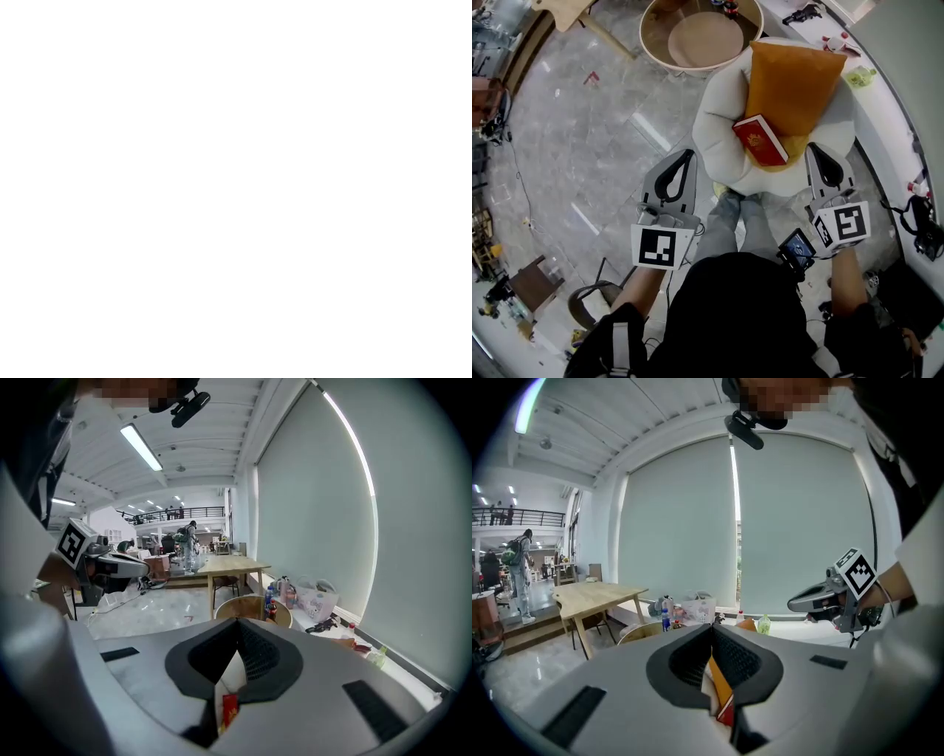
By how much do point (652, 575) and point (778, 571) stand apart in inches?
54.49

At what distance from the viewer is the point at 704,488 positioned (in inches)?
40.49

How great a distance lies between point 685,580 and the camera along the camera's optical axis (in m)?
1.19

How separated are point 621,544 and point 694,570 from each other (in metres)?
1.31

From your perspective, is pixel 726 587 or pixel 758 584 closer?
pixel 758 584

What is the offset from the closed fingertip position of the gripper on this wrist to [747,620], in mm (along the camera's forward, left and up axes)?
(597, -253, -315)

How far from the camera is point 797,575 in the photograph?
0.85m

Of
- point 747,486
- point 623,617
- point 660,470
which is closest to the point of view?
point 747,486

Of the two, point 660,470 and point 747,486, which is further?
point 660,470

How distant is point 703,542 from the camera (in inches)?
43.02

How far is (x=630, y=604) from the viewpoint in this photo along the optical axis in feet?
4.60

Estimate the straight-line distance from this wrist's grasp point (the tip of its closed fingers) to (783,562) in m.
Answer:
1.01

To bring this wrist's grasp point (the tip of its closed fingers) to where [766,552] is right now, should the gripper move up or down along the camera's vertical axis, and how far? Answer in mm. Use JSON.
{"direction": "up", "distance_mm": 183}

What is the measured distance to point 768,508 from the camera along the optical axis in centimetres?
87.5

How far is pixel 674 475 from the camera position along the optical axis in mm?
1109

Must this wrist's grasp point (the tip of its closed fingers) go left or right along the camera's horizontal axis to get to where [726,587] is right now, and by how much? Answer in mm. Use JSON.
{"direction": "right", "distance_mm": 155}

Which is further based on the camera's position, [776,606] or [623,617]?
[623,617]

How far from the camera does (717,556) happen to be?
3.519 ft

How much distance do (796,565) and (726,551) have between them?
658 millimetres

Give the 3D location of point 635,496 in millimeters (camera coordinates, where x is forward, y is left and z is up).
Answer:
(1308, 1080, 1032)

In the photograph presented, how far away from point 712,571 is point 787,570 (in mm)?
696

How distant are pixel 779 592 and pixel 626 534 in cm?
206.5

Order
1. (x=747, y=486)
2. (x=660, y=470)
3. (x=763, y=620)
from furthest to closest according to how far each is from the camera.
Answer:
1. (x=660, y=470)
2. (x=747, y=486)
3. (x=763, y=620)

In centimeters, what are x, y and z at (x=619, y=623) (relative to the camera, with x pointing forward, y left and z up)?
(141.3, 145.8, -91.5)

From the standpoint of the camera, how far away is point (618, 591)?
937 millimetres

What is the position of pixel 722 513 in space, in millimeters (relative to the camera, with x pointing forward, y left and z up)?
(1010, -130, 519)

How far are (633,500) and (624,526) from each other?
411 millimetres
